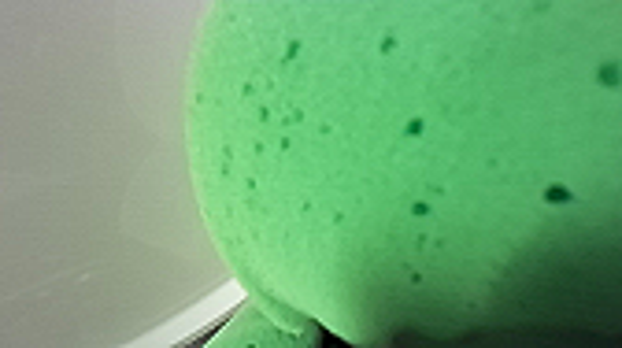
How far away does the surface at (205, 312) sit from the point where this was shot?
224 mm

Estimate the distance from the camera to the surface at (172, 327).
219 mm

